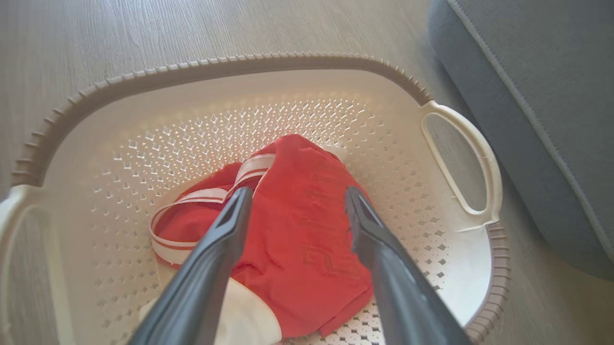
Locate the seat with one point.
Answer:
(537,95)

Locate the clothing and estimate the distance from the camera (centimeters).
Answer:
(307, 239), 22.5 centimeters

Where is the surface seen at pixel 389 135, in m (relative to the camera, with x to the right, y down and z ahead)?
(0.085, -0.030, 0.235)

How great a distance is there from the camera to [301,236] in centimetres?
22.5

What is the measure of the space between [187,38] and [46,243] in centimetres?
33.2

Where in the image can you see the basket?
(192, 67)

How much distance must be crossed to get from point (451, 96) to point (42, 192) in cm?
60.0

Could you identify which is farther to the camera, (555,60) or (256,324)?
(555,60)

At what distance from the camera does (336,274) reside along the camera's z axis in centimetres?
22.2

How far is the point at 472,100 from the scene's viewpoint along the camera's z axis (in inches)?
15.58

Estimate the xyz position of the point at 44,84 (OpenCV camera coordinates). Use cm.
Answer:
(-31.7, -10.0, 27.0)

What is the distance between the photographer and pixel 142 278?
0.212 m

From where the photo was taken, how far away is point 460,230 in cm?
19.5

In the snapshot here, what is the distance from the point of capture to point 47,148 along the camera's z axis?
121 millimetres

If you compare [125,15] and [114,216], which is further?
[125,15]

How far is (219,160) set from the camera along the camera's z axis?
0.241m

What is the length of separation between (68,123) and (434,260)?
286 mm

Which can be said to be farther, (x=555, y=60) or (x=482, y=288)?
(x=555, y=60)

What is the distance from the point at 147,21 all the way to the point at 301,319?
0.446m

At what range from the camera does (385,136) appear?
0.783 ft
